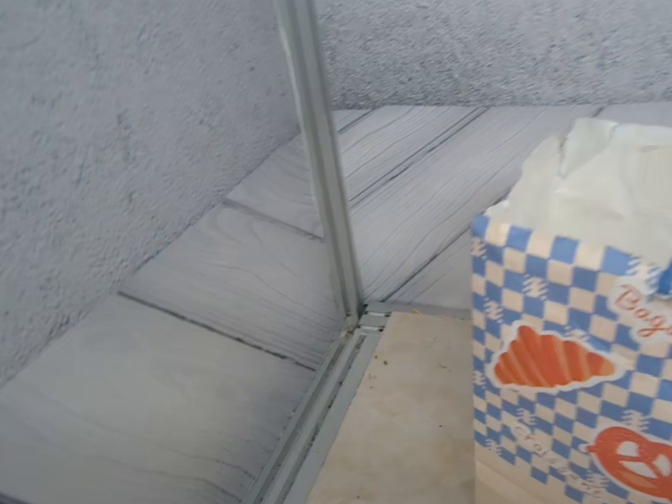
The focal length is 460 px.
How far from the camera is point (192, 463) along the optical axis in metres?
0.37

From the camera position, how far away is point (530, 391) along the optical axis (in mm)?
230

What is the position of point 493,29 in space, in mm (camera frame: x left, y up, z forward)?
(-149, 193, 418)

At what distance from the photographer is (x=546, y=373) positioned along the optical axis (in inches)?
8.49

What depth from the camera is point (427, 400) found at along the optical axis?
0.48 metres

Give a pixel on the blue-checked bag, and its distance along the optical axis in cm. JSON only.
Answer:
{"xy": [662, 397], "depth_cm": 17.6}

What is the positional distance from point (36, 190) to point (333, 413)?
32.5cm

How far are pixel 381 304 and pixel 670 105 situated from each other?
1.260 ft

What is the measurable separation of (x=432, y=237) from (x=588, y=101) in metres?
0.21

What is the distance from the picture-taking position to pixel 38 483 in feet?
0.95

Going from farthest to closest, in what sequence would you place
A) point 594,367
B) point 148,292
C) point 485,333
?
point 148,292 > point 485,333 > point 594,367

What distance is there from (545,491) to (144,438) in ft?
0.88

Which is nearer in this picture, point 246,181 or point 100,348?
point 100,348

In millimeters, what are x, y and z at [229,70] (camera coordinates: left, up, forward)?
(85, 142, 415)

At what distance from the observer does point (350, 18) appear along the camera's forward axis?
46.0 centimetres

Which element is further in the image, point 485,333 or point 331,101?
point 331,101

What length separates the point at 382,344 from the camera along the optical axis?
0.56 meters

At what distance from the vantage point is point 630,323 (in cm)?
17.3
